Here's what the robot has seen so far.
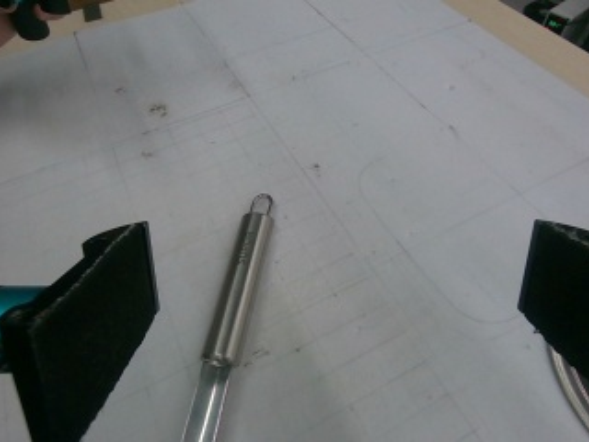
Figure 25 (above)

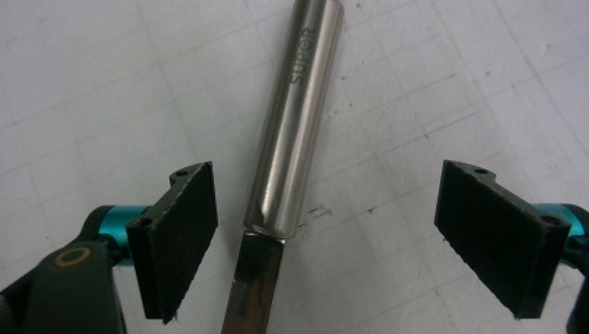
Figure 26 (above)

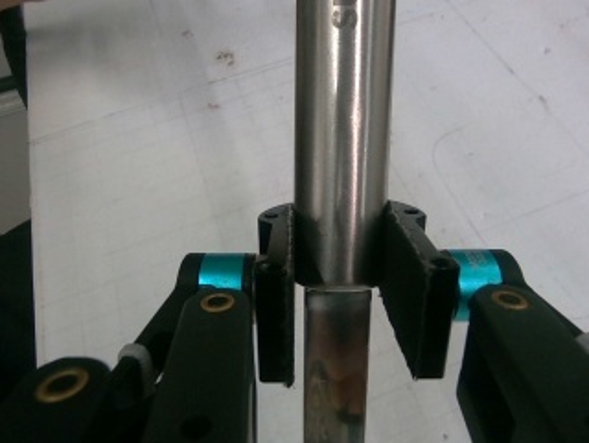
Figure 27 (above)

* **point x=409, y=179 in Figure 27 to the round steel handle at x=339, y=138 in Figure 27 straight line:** 7.6 inches
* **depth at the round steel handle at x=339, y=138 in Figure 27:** 3.6 inches
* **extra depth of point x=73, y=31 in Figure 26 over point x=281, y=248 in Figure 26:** 1.0 inches
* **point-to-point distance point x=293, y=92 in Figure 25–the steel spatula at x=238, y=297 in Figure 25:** 8.2 inches
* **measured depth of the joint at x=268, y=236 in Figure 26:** 4.6 inches
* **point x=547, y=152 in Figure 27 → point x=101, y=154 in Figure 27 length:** 12.7 inches
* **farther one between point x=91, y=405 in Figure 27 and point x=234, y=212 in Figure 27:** point x=234, y=212 in Figure 27
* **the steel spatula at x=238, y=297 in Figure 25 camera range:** 9.2 inches
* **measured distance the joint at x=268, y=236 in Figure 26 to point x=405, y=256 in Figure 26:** 2.2 inches
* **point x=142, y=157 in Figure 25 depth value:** 12.7 inches
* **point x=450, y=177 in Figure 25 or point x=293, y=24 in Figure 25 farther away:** point x=293, y=24 in Figure 25
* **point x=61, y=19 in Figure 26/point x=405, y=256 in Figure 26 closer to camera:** point x=405, y=256 in Figure 26
